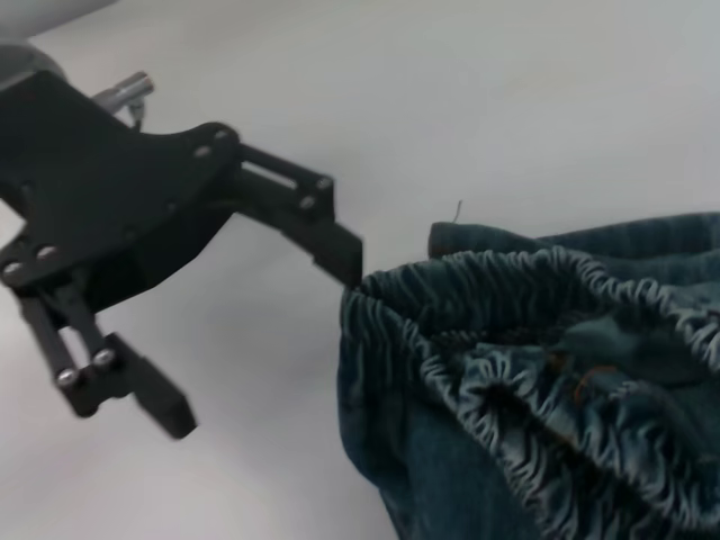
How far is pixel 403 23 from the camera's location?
501 mm

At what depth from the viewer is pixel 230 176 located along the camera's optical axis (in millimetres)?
235

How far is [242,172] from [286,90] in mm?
258

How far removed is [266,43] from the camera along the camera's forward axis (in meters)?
0.52

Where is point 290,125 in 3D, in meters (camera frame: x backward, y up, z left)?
(-0.459, 0.099, 0.051)

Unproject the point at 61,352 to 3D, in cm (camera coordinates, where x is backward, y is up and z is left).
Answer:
(-20.8, -2.4, 9.2)

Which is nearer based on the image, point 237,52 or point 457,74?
point 457,74

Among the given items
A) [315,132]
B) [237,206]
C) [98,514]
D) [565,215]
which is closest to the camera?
[237,206]

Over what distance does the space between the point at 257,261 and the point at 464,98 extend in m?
0.17

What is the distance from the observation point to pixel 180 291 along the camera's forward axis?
390 millimetres

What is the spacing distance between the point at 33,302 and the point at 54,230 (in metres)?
0.02

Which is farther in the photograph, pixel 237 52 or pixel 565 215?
pixel 237 52

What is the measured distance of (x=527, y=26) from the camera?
0.47 meters

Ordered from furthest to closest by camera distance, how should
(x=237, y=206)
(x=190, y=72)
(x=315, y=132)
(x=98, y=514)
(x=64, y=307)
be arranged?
(x=190, y=72), (x=315, y=132), (x=98, y=514), (x=237, y=206), (x=64, y=307)

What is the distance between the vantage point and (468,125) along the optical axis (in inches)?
16.60

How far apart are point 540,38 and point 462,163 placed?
0.394ft

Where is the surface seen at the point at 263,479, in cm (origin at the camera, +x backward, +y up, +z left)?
(-31.0, -9.4, 4.7)

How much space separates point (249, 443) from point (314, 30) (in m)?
0.33

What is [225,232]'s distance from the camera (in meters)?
0.41

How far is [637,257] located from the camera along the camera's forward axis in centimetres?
31.4

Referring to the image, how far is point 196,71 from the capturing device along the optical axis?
52.1 centimetres

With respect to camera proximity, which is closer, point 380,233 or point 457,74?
point 380,233

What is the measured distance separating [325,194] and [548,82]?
24.4cm
